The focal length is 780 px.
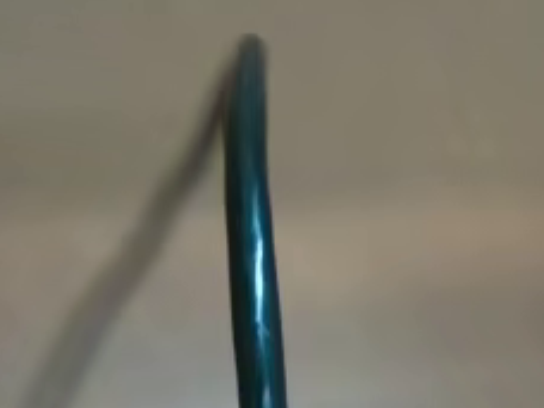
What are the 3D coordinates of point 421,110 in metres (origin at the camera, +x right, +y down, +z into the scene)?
(0.090, -0.055, 0.477)

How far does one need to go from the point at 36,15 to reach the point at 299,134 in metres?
0.163

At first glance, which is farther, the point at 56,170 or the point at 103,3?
the point at 56,170

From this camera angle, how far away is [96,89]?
1.377 ft

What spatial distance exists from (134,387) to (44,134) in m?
0.147

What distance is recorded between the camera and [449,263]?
506 mm

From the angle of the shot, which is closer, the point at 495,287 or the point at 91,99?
the point at 91,99

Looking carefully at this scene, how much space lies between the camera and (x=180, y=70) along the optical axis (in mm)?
422

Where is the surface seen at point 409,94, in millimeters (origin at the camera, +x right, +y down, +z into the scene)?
(81, -63, 466)

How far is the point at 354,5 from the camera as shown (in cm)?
41.4

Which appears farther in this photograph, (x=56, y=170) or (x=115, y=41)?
(x=56, y=170)

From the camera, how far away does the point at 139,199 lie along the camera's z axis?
19.03 inches

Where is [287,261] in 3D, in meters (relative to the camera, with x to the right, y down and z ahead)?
(0.010, 0.036, 0.485)

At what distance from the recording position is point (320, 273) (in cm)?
48.4

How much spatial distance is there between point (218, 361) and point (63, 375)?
8.4 centimetres

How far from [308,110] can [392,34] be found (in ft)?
0.210

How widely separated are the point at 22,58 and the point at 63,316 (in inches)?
5.49

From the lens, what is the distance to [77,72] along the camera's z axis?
1.345ft

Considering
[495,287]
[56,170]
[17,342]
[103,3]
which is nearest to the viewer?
[103,3]

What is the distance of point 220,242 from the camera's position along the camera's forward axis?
1.597 ft

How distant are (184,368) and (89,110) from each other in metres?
0.150

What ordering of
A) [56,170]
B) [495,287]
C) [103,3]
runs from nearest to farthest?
[103,3], [56,170], [495,287]

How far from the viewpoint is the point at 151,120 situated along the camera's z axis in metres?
0.441
